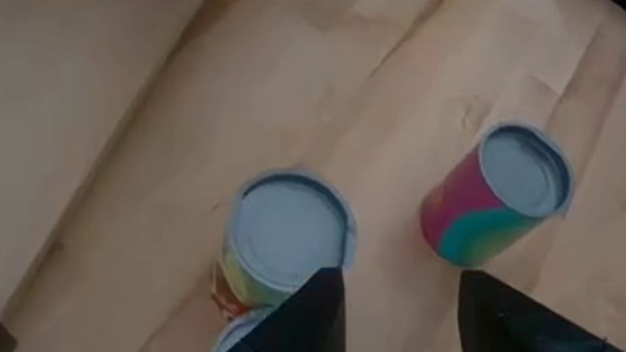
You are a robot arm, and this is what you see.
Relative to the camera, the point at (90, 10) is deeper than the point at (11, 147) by 5.1 cm.
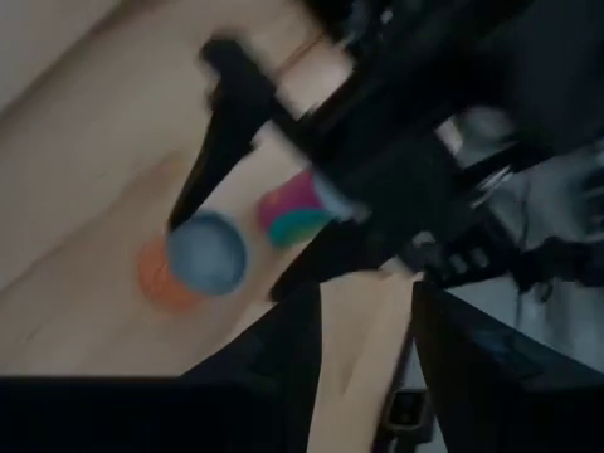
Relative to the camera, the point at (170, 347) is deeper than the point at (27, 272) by 4.3 cm.
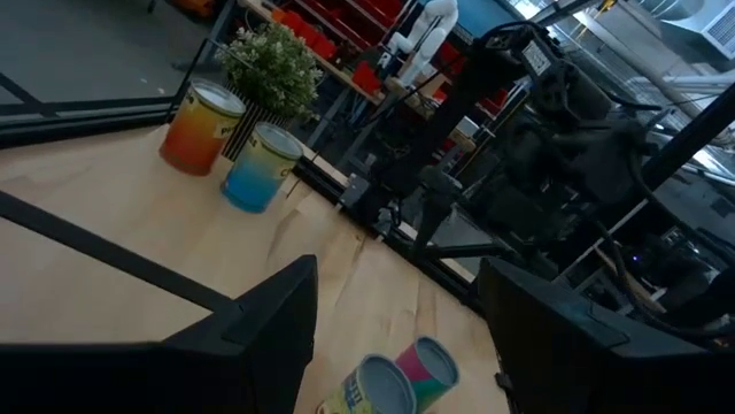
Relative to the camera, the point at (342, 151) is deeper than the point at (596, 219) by 229.1 cm.
